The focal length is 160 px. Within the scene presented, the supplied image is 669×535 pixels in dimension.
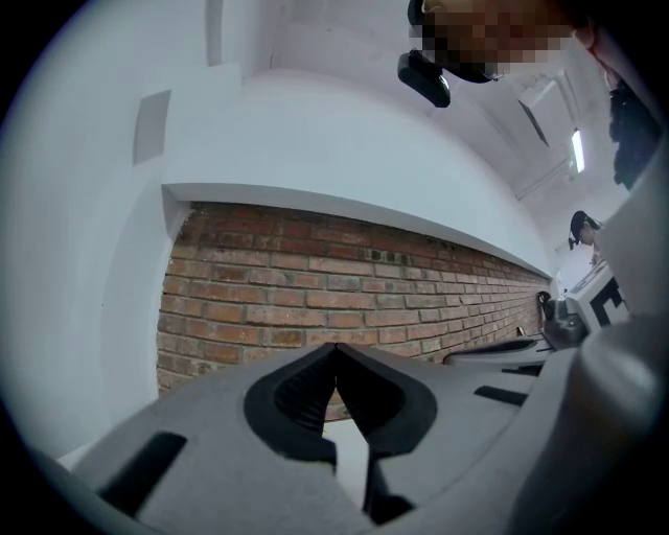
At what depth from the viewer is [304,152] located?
46.0 cm

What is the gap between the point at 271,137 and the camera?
0.447 m

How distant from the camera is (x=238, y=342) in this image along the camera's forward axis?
37.8 centimetres

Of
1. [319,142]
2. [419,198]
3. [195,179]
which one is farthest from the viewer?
[419,198]

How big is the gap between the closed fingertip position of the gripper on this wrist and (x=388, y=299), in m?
0.476

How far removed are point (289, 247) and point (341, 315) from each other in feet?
0.909

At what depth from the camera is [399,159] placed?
1.985 feet

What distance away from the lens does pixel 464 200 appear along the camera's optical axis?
68.2 centimetres

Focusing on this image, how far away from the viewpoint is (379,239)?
61.5 centimetres

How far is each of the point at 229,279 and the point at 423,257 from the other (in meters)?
0.758

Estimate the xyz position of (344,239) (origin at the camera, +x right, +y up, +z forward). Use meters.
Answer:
(0.042, 0.097, 0.573)

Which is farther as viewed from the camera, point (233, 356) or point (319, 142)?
point (319, 142)

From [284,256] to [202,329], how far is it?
1.100ft

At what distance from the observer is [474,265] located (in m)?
0.756

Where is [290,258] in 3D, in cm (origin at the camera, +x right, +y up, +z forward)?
(-13.8, 2.4, 49.8)

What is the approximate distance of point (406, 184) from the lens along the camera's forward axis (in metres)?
0.547

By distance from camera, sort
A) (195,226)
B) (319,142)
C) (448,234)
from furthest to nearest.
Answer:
(448,234), (319,142), (195,226)

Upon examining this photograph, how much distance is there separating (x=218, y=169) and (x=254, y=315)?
0.439 metres

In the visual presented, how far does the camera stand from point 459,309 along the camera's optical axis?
620 mm

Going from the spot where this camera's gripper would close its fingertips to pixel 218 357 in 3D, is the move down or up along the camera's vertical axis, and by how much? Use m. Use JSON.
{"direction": "down", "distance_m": 0.204}

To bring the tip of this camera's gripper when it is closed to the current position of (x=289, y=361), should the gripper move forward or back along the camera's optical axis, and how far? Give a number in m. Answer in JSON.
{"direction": "back", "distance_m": 0.029}

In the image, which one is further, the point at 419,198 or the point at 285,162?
the point at 419,198

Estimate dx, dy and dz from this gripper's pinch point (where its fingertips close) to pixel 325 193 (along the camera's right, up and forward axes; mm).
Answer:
(-29, 261, 319)

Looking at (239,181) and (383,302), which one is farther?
(383,302)

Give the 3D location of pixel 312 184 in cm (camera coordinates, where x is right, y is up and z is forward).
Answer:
(-6.1, 23.6, 42.4)

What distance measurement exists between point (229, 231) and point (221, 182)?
0.554 feet

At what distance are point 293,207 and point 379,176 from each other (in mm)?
332
